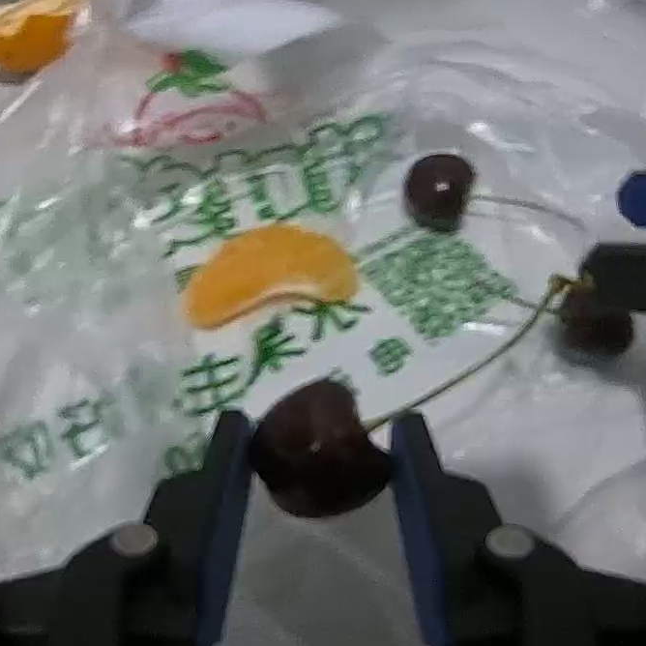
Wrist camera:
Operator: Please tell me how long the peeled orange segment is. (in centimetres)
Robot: Roughly 5.7 cm.
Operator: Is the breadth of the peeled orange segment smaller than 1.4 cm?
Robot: No.
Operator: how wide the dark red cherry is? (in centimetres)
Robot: It's about 2.3 cm across.
